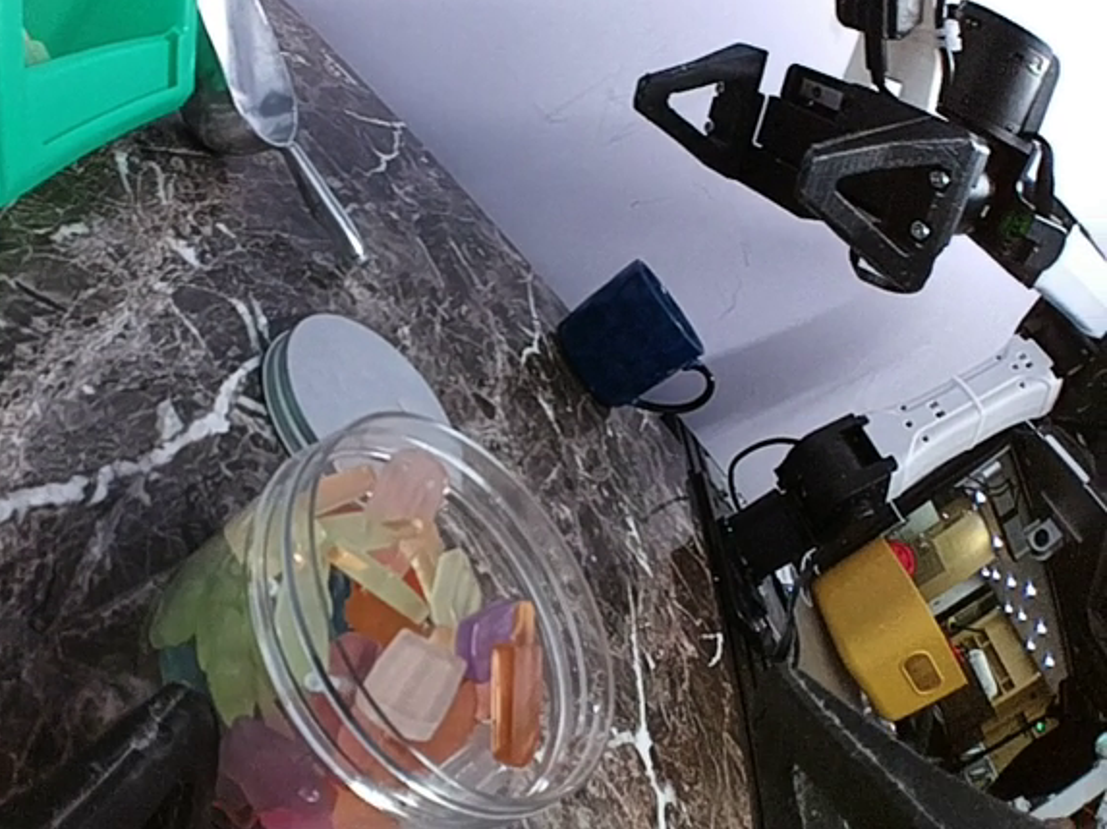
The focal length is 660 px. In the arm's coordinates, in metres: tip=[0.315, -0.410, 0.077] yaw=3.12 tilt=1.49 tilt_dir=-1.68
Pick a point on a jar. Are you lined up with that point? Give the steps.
Jar: pixel (387, 628)
Spot straight below the gripper: (262, 808)
Error right in the image: about -0.011 m, ignoring height (the point only appears right of the landing spot because of the viewpoint)
Error up in the image: about 0.019 m
Image right, in the arm's axes = (cos(yaw), sin(yaw)) = (cos(3.12), sin(3.12)) = (-1.000, 0.022)
Image up, in the arm's axes = (-sin(yaw), cos(yaw)) = (-0.022, -1.000)
Move = error right * image right + error up * image up = -0.011 * (-1.000, 0.022) + 0.019 * (-0.022, -1.000) = (0.011, -0.019) m
Goal = tip + move = (0.315, -0.410) + (0.011, -0.019) = (0.326, -0.429) m
Distance to move = sqrt(0.011^2 + (-0.019)^2) = 0.022 m
Lined up (within 0.02 m)? 0.022 >= 0.02, so no
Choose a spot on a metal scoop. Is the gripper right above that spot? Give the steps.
Metal scoop: pixel (242, 109)
Spot straight below the gripper: (262, 808)
Error right in the image: about -0.112 m
Error up in the image: about 0.217 m
Image right, in the arm's axes = (cos(yaw), sin(yaw)) = (cos(3.12), sin(3.12)) = (-1.000, 0.022)
Image up, in the arm's axes = (-sin(yaw), cos(yaw)) = (-0.022, -1.000)
Move = error right * image right + error up * image up = -0.112 * (-1.000, 0.022) + 0.217 * (-0.022, -1.000) = (0.107, -0.219) m
Goal = tip + move = (0.315, -0.410) + (0.107, -0.219) = (0.422, -0.629) m
Distance to move = sqrt(0.107^2 + (-0.219)^2) = 0.244 m
Lined up (within 0.02 m)? 0.244 >= 0.02, so no
